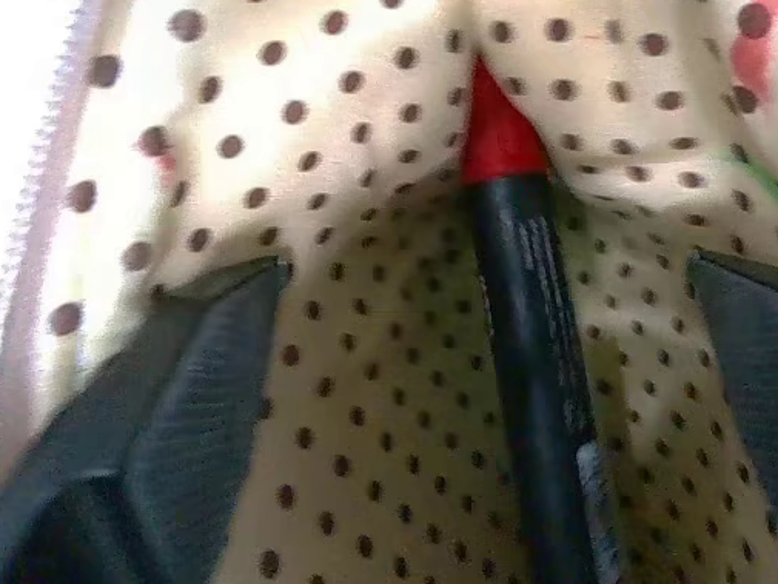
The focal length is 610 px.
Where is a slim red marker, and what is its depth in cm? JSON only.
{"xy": [521, 319], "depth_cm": 11.8}
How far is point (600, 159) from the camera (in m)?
0.116
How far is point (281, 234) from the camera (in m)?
0.100
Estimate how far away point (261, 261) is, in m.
0.093
